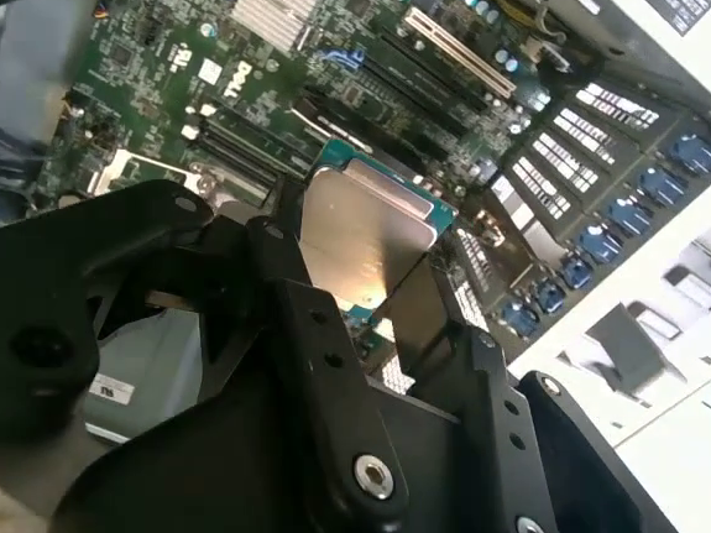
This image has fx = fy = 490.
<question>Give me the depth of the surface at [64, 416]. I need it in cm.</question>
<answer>6 cm</answer>
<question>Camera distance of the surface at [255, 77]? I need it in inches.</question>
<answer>13 in</answer>
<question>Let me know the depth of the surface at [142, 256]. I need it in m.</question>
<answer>0.09 m</answer>
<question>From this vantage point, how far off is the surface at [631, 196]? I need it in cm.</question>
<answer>25 cm</answer>
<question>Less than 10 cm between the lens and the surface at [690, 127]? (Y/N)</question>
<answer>N</answer>
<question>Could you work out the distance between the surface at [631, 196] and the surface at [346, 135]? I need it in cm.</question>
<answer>15 cm</answer>
